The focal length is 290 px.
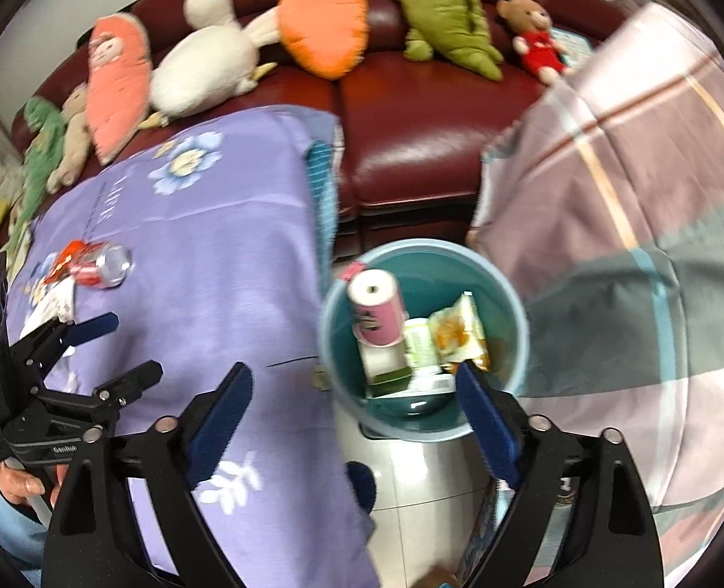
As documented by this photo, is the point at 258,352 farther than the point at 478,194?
No

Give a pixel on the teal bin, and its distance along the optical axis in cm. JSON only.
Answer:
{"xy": [517, 315], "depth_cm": 29.5}

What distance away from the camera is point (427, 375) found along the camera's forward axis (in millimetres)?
440

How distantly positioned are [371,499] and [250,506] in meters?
0.477

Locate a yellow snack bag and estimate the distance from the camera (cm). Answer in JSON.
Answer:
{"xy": [458, 331], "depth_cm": 38.0}

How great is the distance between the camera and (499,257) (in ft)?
1.103

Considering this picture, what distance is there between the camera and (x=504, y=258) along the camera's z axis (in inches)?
13.11

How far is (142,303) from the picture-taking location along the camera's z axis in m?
0.265

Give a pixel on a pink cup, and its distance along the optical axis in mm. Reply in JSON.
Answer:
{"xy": [376, 310], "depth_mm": 327}

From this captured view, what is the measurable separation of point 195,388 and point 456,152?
1.671 feet

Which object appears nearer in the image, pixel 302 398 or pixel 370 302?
pixel 302 398

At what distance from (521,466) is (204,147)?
0.513m

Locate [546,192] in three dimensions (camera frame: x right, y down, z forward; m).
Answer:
(0.212, -0.114, 0.268)

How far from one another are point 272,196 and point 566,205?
1.112 ft

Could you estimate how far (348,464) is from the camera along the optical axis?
61.0cm

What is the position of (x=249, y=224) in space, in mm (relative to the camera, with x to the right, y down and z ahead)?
(-124, -76, 295)

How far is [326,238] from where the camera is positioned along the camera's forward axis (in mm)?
435

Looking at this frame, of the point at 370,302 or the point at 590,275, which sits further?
the point at 370,302

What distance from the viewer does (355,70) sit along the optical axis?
0.581 metres

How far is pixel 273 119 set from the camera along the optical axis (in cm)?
35.7
